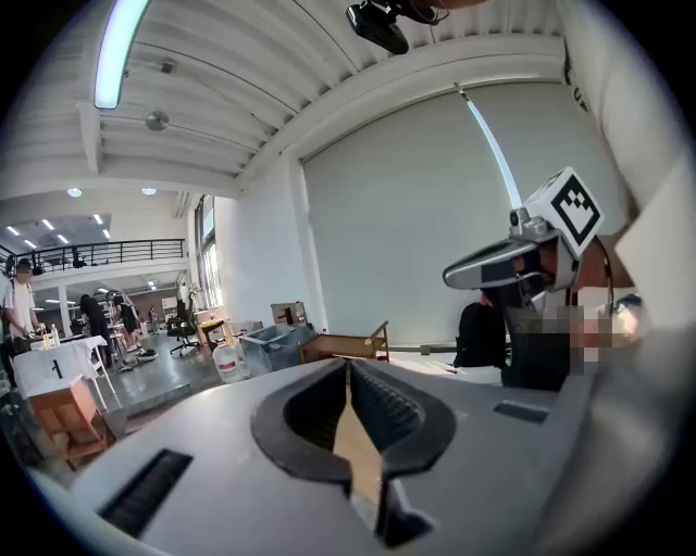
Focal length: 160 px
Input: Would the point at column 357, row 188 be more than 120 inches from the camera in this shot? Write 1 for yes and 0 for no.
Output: 0
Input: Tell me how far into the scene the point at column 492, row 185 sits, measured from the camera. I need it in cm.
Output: About 87.3 centimetres.
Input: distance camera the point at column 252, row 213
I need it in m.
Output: About 1.962 metres.
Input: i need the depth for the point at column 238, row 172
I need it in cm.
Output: About 188.7 centimetres.
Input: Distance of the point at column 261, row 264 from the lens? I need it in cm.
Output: About 193.7 centimetres.
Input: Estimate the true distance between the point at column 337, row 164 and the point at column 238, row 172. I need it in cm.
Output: About 159.7 centimetres.
